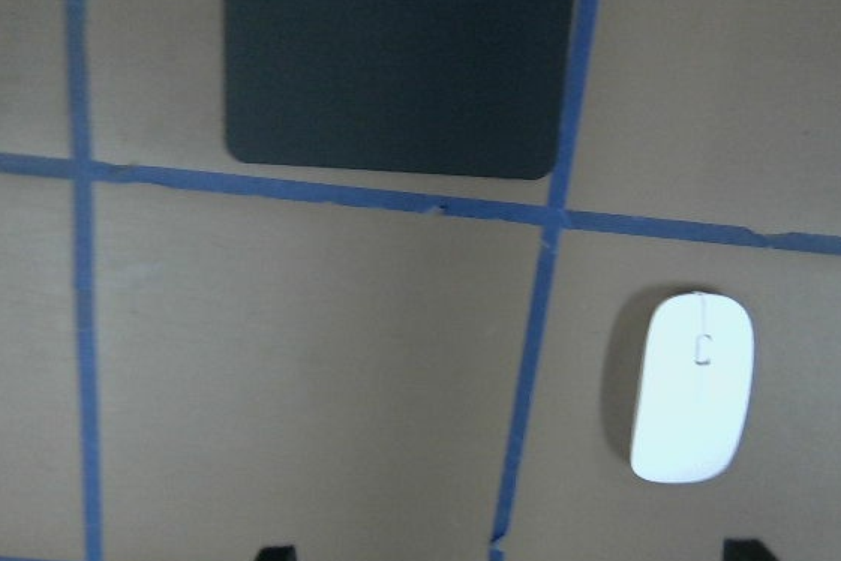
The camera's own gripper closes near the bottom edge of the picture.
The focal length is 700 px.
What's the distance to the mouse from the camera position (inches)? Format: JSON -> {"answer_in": 14.5}
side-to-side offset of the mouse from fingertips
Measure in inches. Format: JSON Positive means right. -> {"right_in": 4.5}
